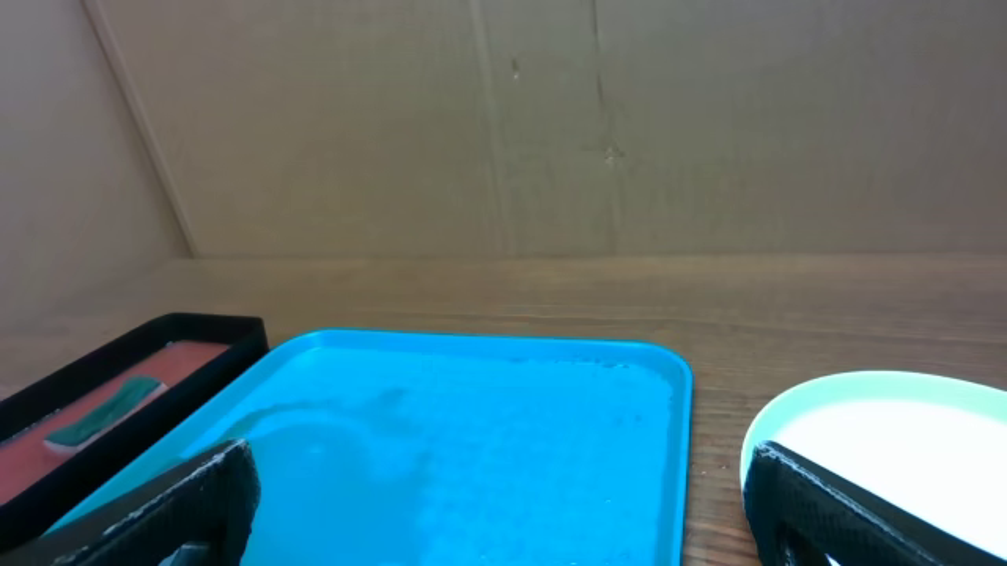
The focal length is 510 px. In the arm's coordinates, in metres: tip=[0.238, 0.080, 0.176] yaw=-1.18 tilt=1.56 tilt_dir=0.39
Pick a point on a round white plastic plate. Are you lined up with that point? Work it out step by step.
Round white plastic plate: pixel (900, 430)
Spot straight below the gripper: below the picture
Gap right in the picture ~ 0.212 m
Gap up in the picture ~ 0.166 m
Picture right, in the arm's axes = (cos(yaw), sin(yaw)) = (cos(-1.18), sin(-1.18)) = (0.381, -0.925)
Picture up, in the arm's axes = (-sin(yaw), cos(yaw)) = (0.925, 0.381)
Move = gap right * picture right + gap up * picture up = 0.212 * (0.381, -0.925) + 0.166 * (0.925, 0.381) = (0.234, -0.133) m
Target = tip + move = (0.238, 0.080) + (0.234, -0.133) = (0.472, -0.053) m
Distance to move = sqrt(0.234**2 + (-0.133)**2) = 0.269 m
Lined up (within 0.02 m)? 0.269 >= 0.02, so no
